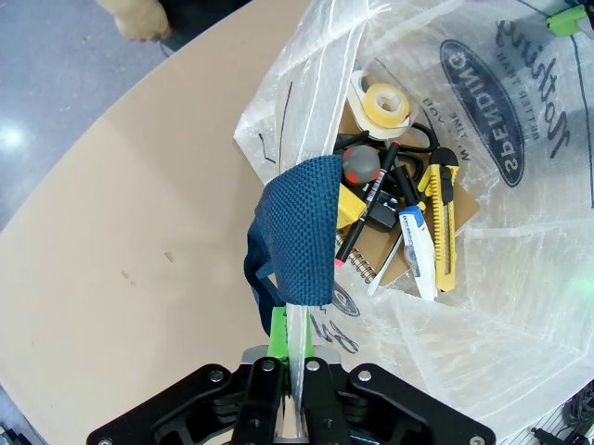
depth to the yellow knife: 0.29 metres
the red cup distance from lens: Can't see any red cup
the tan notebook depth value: 0.31 metres
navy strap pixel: (x=297, y=232)
